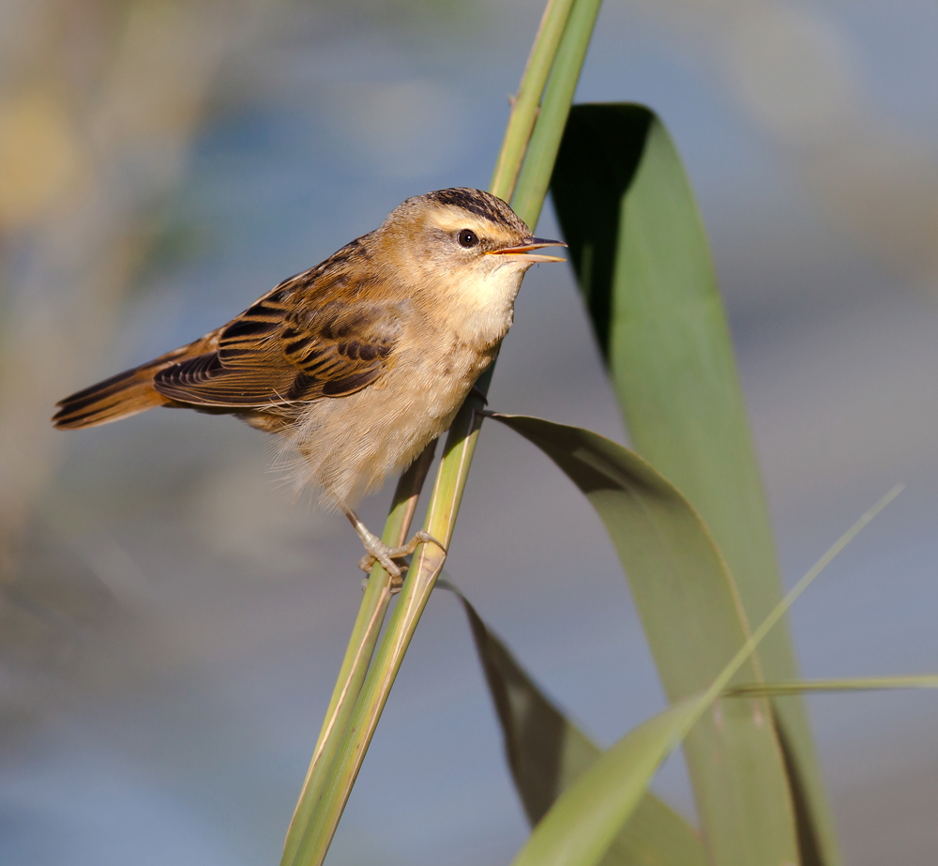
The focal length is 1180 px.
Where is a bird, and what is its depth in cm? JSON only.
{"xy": [353, 352], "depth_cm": 25.1}
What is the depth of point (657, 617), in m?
0.198
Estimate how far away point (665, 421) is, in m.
0.210
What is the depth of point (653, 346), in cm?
21.2
